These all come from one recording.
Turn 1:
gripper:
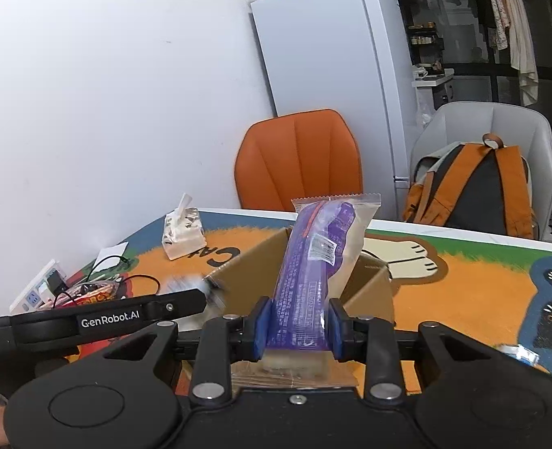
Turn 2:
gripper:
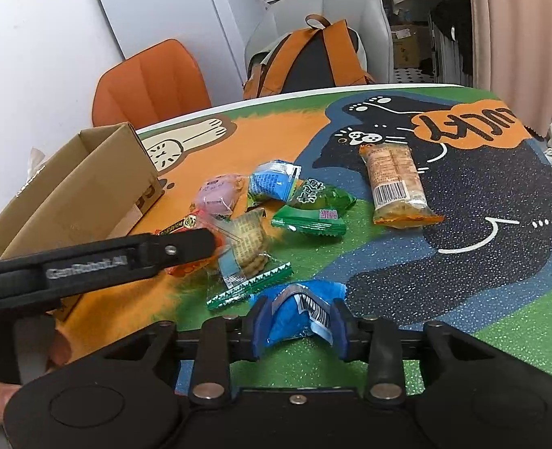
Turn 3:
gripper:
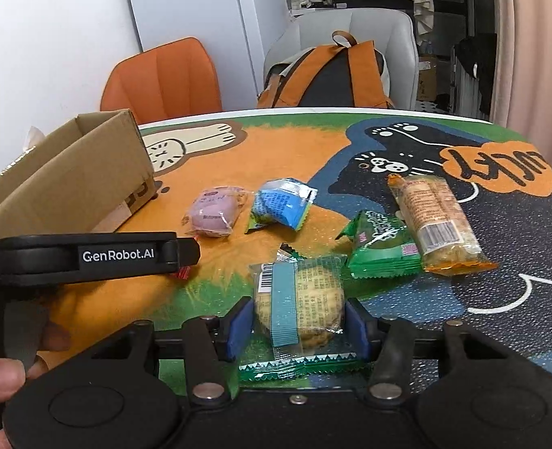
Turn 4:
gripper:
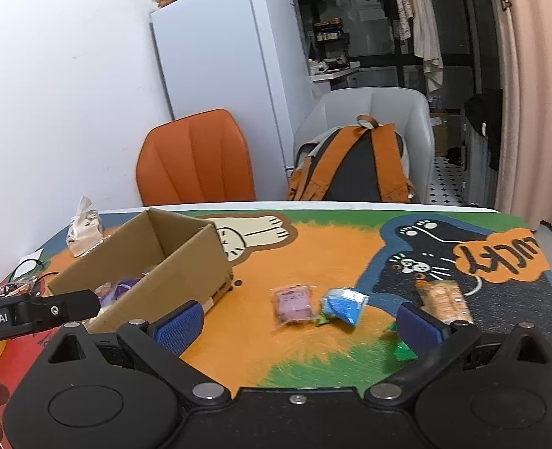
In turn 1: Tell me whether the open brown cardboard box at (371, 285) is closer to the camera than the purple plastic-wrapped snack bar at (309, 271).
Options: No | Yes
No
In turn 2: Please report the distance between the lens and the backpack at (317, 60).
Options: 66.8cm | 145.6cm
66.8cm
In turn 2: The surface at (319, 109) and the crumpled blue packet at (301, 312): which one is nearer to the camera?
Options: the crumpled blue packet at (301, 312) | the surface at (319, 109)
the crumpled blue packet at (301, 312)
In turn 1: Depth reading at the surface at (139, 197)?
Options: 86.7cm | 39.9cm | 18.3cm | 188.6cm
86.7cm
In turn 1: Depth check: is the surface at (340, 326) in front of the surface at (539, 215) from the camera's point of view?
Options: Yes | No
Yes
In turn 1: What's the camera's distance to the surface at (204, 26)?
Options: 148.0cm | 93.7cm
93.7cm
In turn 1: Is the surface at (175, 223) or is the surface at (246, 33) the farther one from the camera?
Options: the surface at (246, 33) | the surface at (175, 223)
the surface at (246, 33)
